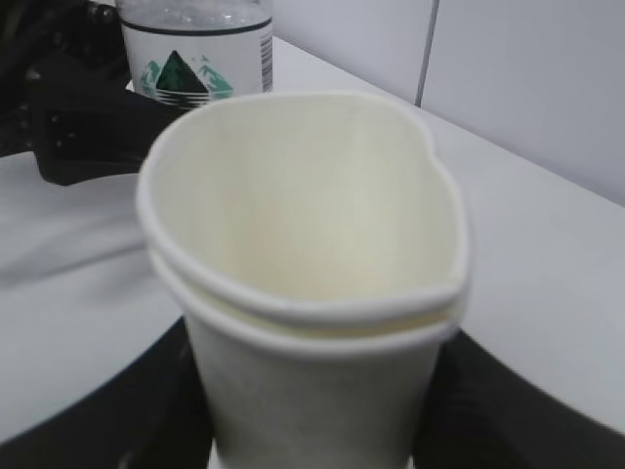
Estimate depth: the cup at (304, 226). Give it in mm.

Around 124 millimeters

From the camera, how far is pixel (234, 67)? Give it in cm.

Around 19.9 centimeters

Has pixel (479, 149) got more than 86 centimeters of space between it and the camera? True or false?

False

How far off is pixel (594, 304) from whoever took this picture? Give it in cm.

Around 25.4 centimeters

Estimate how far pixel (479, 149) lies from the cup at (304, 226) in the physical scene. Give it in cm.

Around 32.3 centimeters

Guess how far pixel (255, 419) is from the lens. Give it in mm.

Around 81 millimeters

